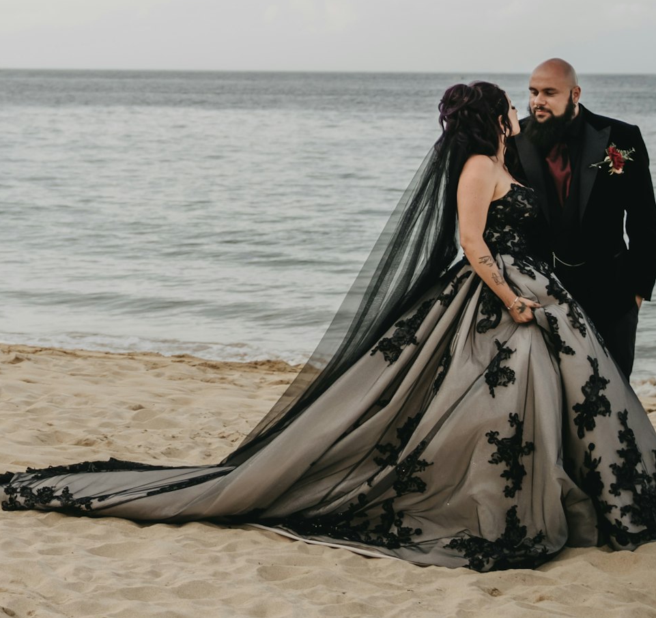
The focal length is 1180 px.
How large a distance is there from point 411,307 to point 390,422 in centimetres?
51

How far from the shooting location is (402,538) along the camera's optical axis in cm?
498

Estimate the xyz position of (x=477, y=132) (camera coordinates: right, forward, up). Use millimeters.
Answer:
(638, 5030, 752)

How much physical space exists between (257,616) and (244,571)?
42 centimetres

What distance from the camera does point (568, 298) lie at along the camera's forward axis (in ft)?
16.6

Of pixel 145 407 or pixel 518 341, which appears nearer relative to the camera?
pixel 518 341

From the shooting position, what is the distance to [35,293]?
13.0 metres

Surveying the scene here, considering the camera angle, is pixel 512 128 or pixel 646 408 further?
pixel 646 408

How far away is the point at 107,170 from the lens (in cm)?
2808

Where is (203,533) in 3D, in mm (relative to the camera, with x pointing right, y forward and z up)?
(-540, 5147, -967)

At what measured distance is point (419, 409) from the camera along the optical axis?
514 centimetres

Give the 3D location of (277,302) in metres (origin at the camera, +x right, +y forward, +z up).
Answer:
(-0.54, 12.67, 0.07)

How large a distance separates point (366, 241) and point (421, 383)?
1230cm

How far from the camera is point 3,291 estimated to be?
13.2m

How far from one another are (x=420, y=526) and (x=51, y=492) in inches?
67.5

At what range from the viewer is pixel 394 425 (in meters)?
5.15

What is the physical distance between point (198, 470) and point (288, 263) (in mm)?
9818

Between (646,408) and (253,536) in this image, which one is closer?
(253,536)

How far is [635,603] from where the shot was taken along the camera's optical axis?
4.44 meters

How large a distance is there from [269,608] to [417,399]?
1.22 metres

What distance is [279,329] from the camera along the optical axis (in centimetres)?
1140
